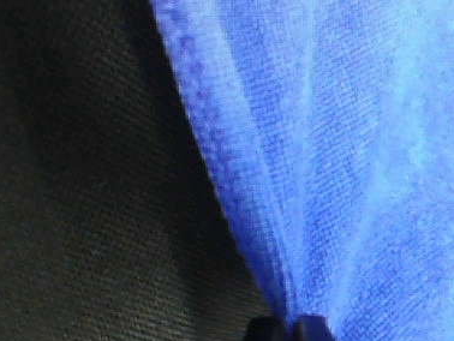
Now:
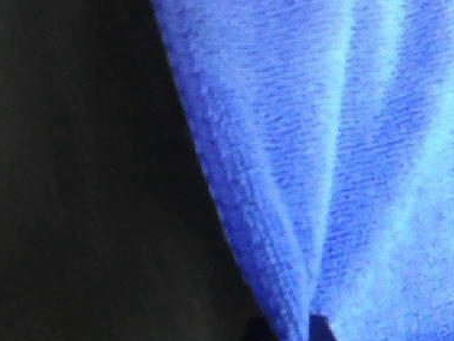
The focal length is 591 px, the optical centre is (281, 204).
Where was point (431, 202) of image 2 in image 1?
out of view
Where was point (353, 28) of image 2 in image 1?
out of view
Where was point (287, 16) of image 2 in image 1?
out of view
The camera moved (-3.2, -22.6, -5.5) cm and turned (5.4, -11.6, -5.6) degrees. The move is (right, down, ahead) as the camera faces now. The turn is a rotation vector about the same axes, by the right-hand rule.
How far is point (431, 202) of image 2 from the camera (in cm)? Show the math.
In image 1: out of view, so can't triangulate
Estimated depth ≈ 14.6 cm
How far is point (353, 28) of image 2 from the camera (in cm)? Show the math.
In image 1: out of view, so can't triangulate
Estimated depth ≈ 13.3 cm
